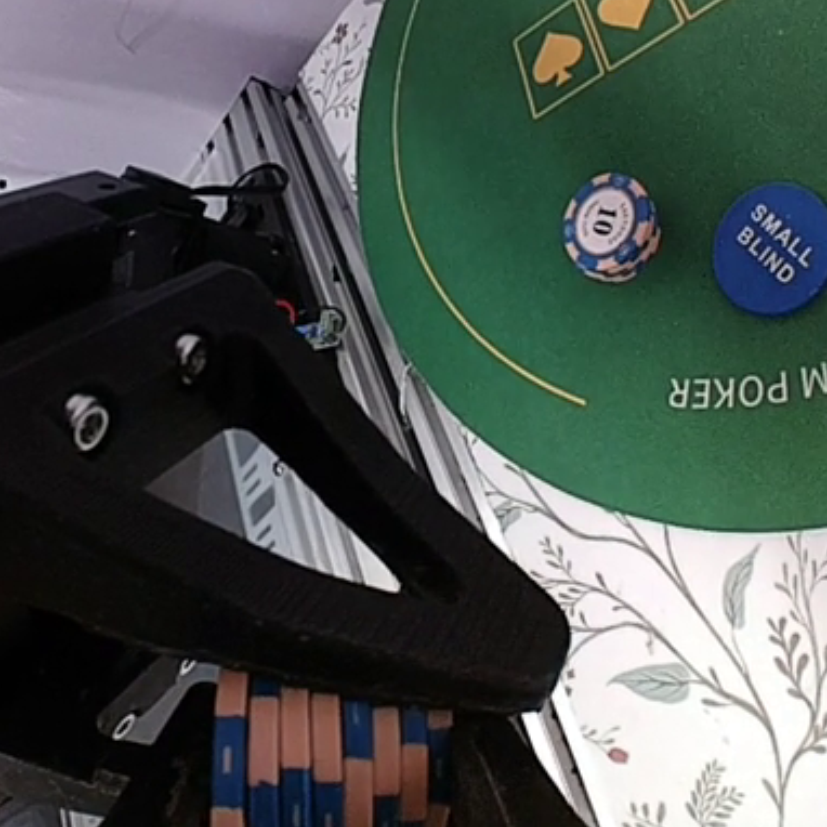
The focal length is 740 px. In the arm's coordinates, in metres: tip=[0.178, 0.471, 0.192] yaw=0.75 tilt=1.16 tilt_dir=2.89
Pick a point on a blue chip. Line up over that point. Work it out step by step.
Blue chip: at (780, 239)
Spot straight below the gripper: (774, 636)
Gap right in the image ≈ 0.035 m
Gap up in the image ≈ 0.129 m
Image right, in the arm's axes = (cos(yaw), sin(yaw)) = (cos(0.75), sin(0.75)) = (0.732, 0.682)
Image up, in the arm's axes = (-sin(yaw), cos(yaw)) = (-0.682, 0.732)
Move = gap right * image right + gap up * image up = 0.035 * (0.732, 0.682) + 0.129 * (-0.682, 0.732) = (-0.062, 0.118) m
Target = tip + move = (0.178, 0.471) + (-0.062, 0.118) = (0.116, 0.589) m
Length of the move = sqrt((-0.062)^2 + 0.118^2) = 0.133 m
Lined up to begin with (within 0.02 m)? 0.133 >= 0.02, so no
